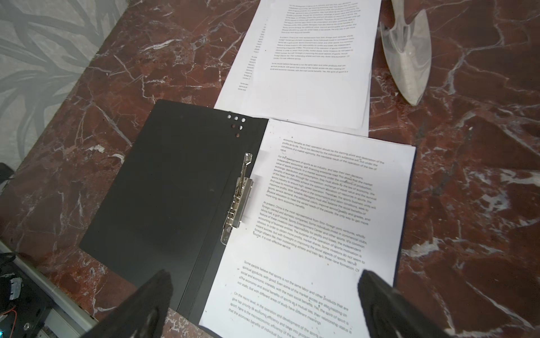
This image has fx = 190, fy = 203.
In which lateral direction, left or right, does the sheet near (321, 210) sit relative to the gripper? Format: JSON
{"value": "right"}
